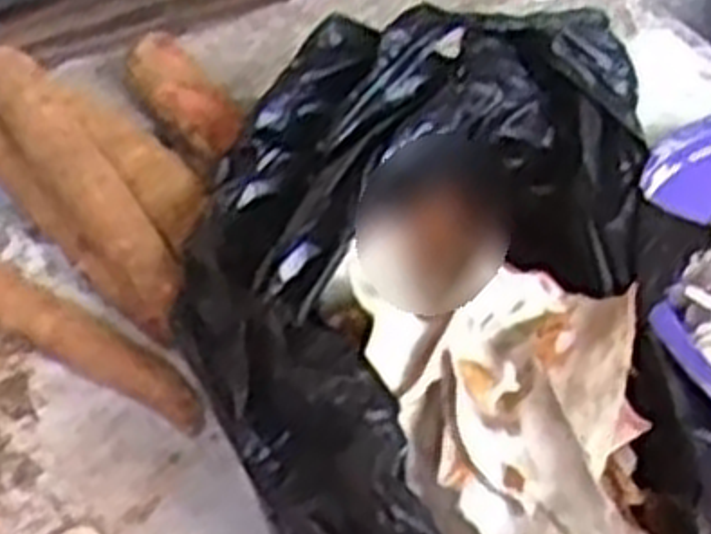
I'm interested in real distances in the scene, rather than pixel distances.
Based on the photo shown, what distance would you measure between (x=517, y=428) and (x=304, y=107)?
0.20 meters

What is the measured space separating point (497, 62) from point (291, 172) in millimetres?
105

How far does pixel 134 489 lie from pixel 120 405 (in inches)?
1.90

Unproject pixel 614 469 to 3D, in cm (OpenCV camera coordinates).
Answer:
(10.5, 8.2, 57.5)

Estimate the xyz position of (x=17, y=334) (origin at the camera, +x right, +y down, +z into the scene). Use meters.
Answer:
(-0.151, 0.030, 0.660)

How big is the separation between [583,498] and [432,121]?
7.00 inches

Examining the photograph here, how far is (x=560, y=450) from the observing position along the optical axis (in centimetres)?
52.1

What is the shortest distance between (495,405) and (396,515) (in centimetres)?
8.3

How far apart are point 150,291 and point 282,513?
150mm

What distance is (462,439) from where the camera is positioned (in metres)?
0.52

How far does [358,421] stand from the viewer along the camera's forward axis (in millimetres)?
495

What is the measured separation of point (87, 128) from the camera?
0.70 meters

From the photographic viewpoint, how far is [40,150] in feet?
2.25

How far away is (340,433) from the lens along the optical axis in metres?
0.50

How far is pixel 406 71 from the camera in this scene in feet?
2.06

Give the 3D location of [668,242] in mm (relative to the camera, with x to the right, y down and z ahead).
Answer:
(132, -10, 592)

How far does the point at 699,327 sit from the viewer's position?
24.45 inches

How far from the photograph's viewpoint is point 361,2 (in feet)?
2.80
